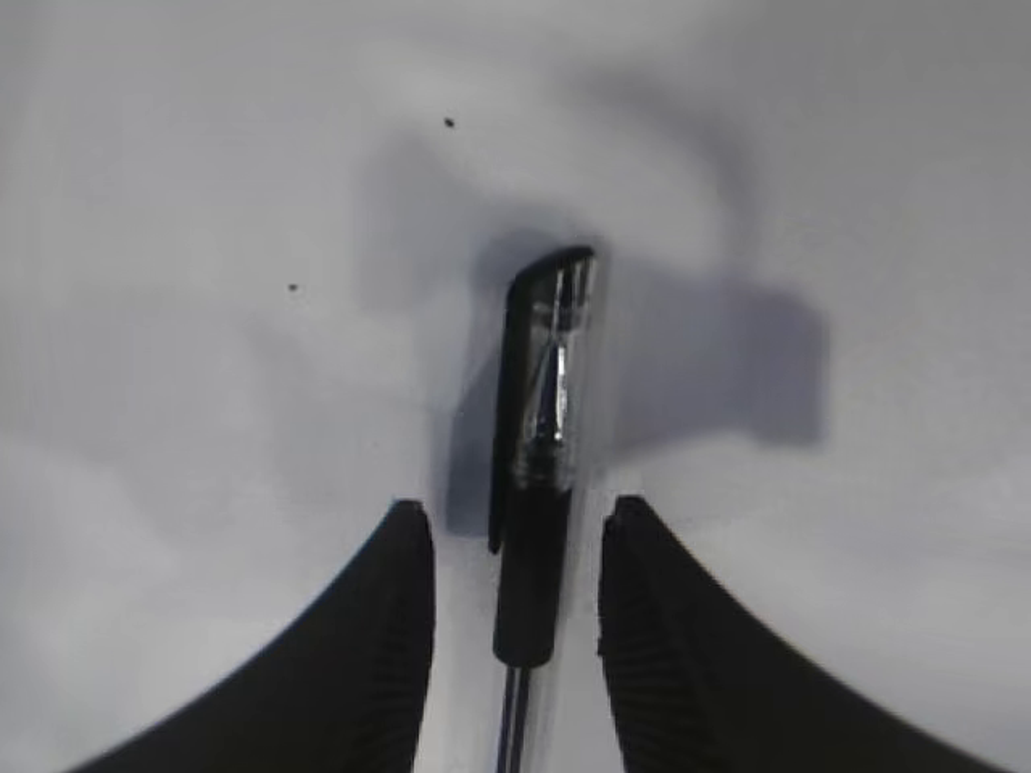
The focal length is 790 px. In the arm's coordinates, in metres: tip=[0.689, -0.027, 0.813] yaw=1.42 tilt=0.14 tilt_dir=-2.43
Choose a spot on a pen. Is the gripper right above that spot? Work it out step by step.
Pen: pixel (542, 435)
Where the gripper would land: (513, 509)
Gap right in the image ≈ 0.004 m
Gap up in the image ≈ 0.012 m
Image right, in the arm's axes = (cos(yaw), sin(yaw)) = (cos(1.42), sin(1.42)) = (0.150, 0.989)
Image up, in the arm's axes = (-sin(yaw), cos(yaw)) = (-0.989, 0.150)
Move = gap right * image right + gap up * image up = 0.004 * (0.150, 0.989) + 0.012 * (-0.989, 0.150) = (-0.011, 0.006) m
Target = tip + move = (0.689, -0.027) + (-0.011, 0.006) = (0.678, -0.021) m
Length of the move = sqrt((-0.011)^2 + 0.006^2) = 0.013 m
Lined up (within 0.02 m)? 0.013 < 0.02, so yes
